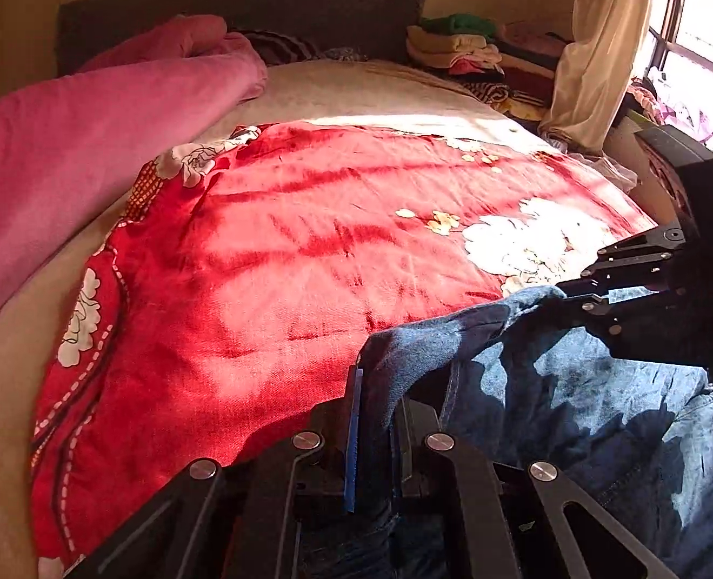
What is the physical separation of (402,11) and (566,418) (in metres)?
2.099

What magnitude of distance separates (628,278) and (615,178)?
1440 mm

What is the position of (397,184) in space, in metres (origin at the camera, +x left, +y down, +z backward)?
(-0.045, -0.119, -0.361)

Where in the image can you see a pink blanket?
(47, 158)

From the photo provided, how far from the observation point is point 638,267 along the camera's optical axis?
0.510 feet

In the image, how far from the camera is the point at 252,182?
0.333m

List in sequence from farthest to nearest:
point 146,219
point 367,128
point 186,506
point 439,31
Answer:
point 439,31 > point 367,128 > point 146,219 > point 186,506

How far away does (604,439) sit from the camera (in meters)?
0.157

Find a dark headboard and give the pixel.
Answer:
[242, 1]

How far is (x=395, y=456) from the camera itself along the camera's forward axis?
75 millimetres

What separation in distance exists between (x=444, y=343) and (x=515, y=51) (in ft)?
6.264

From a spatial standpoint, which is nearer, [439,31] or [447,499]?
[447,499]

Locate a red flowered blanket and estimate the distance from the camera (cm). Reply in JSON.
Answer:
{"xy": [317, 250], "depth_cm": 25.8}

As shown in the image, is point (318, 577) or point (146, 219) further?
point (146, 219)

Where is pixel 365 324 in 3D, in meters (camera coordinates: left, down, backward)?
(-0.005, 0.022, -0.212)

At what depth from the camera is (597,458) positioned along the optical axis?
0.148 m

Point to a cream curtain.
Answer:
(598, 44)

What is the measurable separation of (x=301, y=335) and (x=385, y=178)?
0.774 ft

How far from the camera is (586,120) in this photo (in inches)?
48.39

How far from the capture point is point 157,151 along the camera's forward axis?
356mm

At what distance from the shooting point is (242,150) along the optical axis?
381 mm
